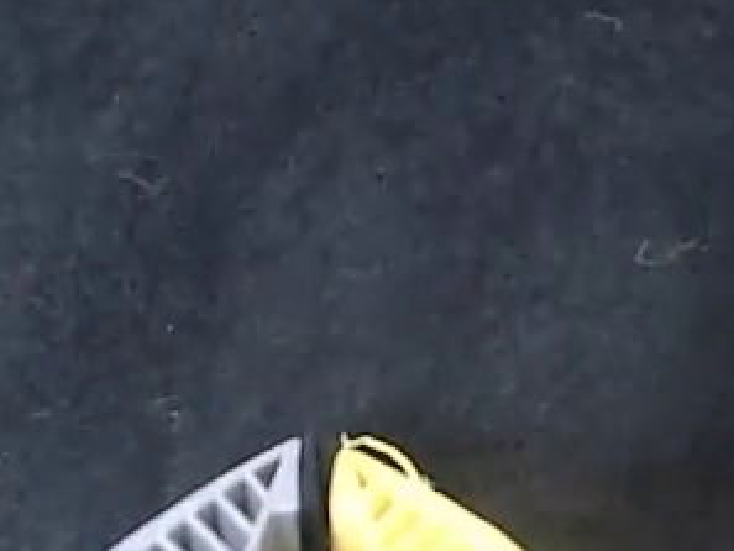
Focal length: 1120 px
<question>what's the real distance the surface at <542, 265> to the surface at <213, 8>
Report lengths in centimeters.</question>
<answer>About 5.5 cm.</answer>
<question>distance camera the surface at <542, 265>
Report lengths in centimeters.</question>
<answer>Somewhere near 14.2 cm.</answer>
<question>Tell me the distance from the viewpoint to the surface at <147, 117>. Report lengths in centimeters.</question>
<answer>The depth is 14.8 cm.</answer>
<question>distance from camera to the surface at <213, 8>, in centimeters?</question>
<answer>About 14.9 cm from the camera.</answer>
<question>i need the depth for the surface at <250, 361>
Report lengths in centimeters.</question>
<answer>Around 14.2 cm.</answer>
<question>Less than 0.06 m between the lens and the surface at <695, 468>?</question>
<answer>no</answer>
